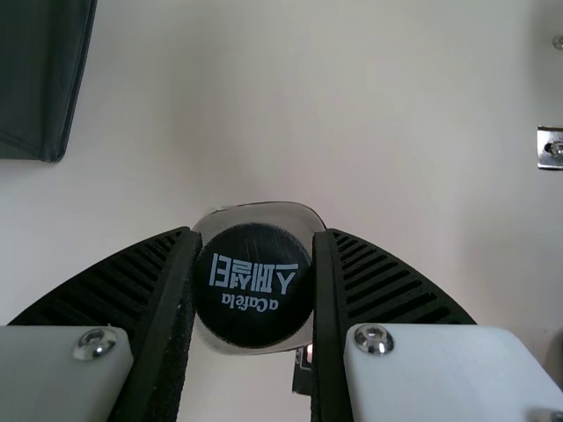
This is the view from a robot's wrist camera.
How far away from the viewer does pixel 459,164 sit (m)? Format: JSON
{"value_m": 0.281}

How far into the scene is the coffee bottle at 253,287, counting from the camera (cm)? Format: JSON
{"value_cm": 10.6}

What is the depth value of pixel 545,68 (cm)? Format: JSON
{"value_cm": 28.8}

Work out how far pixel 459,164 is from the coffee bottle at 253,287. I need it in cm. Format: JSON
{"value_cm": 24.2}

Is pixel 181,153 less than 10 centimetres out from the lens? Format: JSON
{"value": false}

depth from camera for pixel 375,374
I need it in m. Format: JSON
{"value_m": 0.060}

